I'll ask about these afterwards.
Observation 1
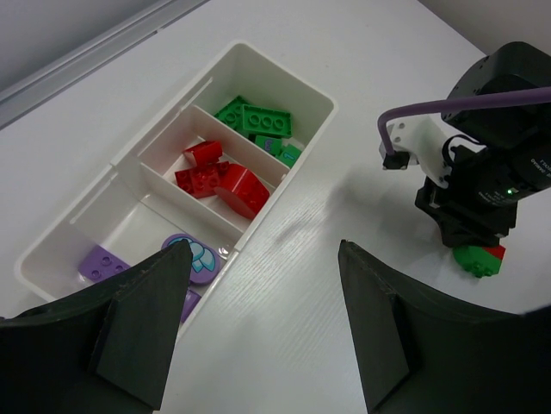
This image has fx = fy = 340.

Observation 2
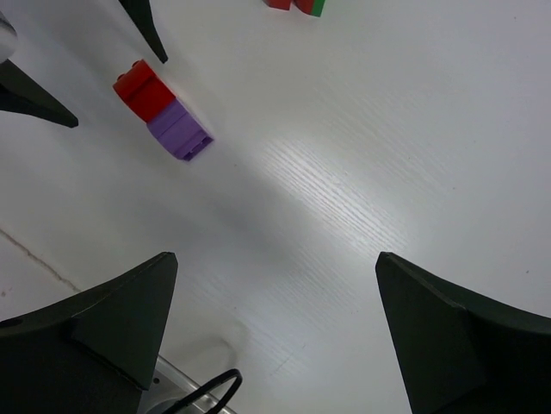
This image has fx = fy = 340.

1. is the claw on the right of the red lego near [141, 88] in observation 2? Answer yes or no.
yes
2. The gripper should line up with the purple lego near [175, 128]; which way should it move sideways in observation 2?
left
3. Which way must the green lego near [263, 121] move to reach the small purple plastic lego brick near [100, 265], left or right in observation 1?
left
